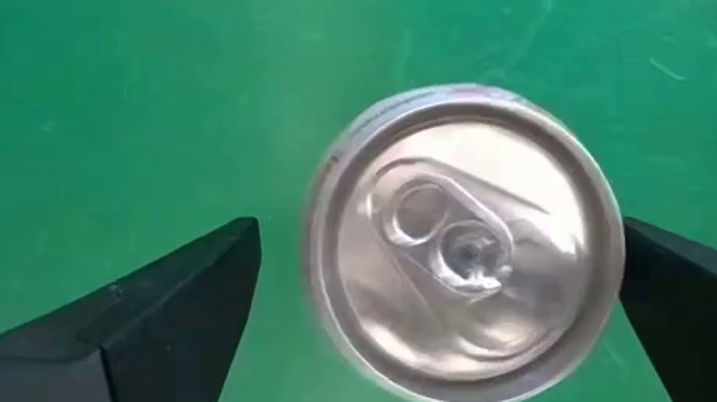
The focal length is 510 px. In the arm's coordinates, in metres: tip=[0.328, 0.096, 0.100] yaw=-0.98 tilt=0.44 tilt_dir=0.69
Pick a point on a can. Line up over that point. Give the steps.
Can: at (465, 253)
Going straight down, the gripper lands at: (446, 244)
Error right in the image ≈ 0.003 m
Error up in the image ≈ -0.001 m
Image right, in the arm's axes = (cos(yaw), sin(yaw)) = (cos(-0.98), sin(-0.98)) = (0.557, -0.830)
Image up, in the arm's axes = (-sin(yaw), cos(yaw)) = (0.830, 0.557)
Move = error right × image right + error up × image up = 0.003 × (0.557, -0.830) + (-0.001) × (0.830, 0.557) = (0.001, -0.003) m
New position = tip + move = (0.328, 0.096) + (0.001, -0.003) = (0.329, 0.093) m
Distance to move = √(0.001² + (-0.003)²) = 0.003 m
Lined up before the move (within 0.02 m)? 0.003 < 0.02, so yes
